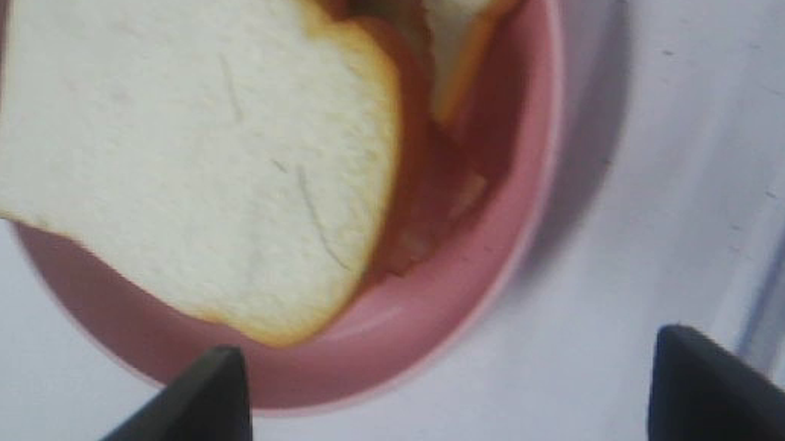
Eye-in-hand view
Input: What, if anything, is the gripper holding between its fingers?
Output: The gripper does not appear to be holding anything.
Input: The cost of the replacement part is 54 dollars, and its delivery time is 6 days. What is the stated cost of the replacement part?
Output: 54 dollars
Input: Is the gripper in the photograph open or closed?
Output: Open
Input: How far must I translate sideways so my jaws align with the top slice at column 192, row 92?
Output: left 0.062 m
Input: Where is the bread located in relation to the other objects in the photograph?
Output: The bread is in a pink dish.
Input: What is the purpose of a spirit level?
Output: A spirit level is used to check whether a surface is horizontal or vertical.
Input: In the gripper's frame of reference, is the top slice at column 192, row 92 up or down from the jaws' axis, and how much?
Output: up 0.026 m
